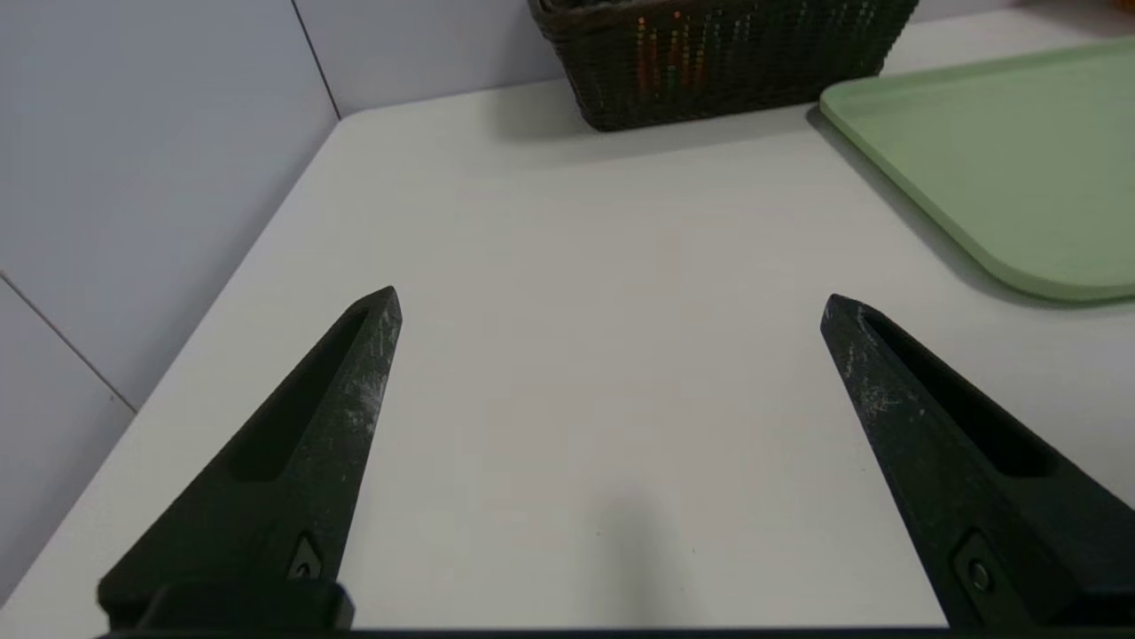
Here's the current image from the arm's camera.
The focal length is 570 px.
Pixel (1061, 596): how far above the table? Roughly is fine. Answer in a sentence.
Pixel (1061, 596) is 12 cm above the table.

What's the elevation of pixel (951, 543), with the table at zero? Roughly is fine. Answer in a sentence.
Pixel (951, 543) is 10 cm above the table.

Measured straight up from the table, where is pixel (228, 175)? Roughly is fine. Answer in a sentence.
Measured up from the table, pixel (228, 175) is at 4 cm.

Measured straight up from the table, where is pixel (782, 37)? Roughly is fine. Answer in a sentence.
Measured up from the table, pixel (782, 37) is at 6 cm.

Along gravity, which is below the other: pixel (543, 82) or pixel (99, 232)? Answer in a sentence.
The one that's lower is pixel (543, 82).

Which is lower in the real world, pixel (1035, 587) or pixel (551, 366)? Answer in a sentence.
Of pixel (1035, 587) and pixel (551, 366), pixel (551, 366) is lower.

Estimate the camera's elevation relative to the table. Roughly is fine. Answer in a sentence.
The lens's height over the table is 19 cm.

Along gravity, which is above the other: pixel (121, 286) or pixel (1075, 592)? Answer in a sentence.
The one that's higher is pixel (1075, 592).

